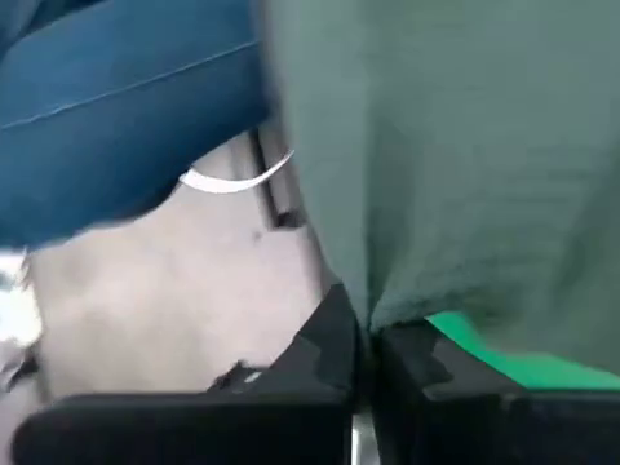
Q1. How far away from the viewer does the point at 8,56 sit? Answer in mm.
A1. 425 mm

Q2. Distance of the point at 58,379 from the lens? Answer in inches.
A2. 69.4 in

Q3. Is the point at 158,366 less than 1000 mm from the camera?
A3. no

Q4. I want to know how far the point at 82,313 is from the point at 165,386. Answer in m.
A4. 0.444 m

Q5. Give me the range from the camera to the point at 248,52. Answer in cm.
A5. 39.1 cm

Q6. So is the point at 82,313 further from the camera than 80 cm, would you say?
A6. yes

